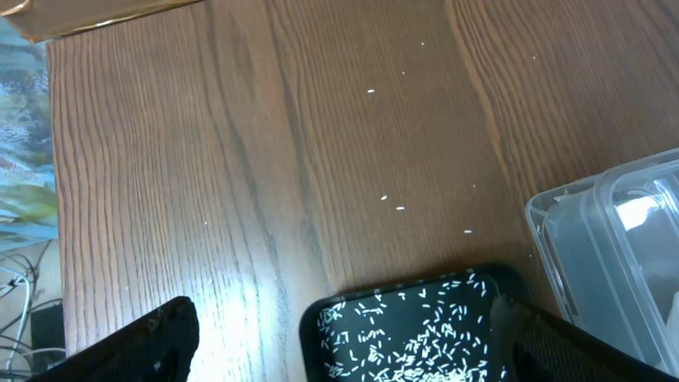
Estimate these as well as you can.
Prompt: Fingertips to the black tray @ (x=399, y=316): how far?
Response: 9.3 in

